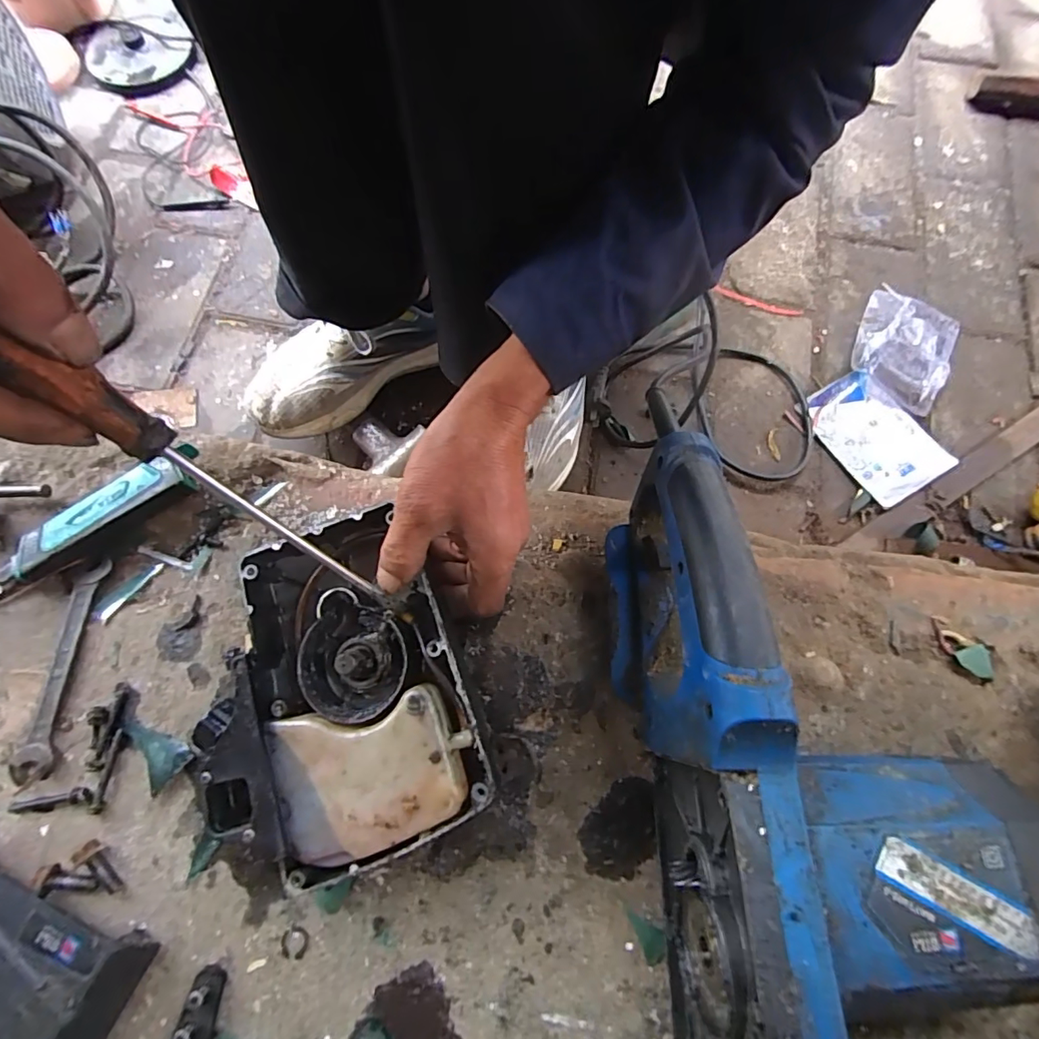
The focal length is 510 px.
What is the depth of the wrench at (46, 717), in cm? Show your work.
Opposite edges: (107, 560), (22, 786)
True size parallel to the image plane ≈ 15.7 cm
Size in the image = √((107 - 22)² + (786 - 560)²) = 241 px
Distance = focal length × true size / size in the image = 510 × 15.7 / 241 = 33.2 cm
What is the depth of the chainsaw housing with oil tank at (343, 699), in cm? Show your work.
Opposite edges: (259, 548), (378, 868)
True size parallel to the image plane ≈ 20.2 cm
Size in the image = √((378 - 259)² + (868 - 548)²) = 341 px
Distance = focal length × true size / size in the image = 510 × 20.2 / 341 = 30.2 cm
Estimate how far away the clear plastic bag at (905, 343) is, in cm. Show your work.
Opposite edges: (858, 326), (950, 373)
True size parallel to the image plane ≈ 12.2 cm
Size in the image = √((950 - 858)² + (373 - 326)²) = 103 px
Distance = focal length × true size / size in the image = 510 × 12.2 / 103 = 60.4 cm
